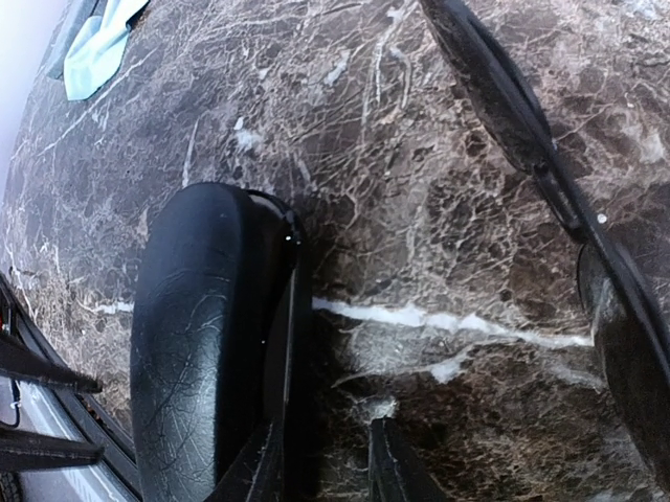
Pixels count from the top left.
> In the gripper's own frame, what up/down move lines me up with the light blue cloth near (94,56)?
up 140mm
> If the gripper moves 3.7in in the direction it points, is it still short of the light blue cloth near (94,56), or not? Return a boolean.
true
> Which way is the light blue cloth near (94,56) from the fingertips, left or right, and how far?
left 208mm
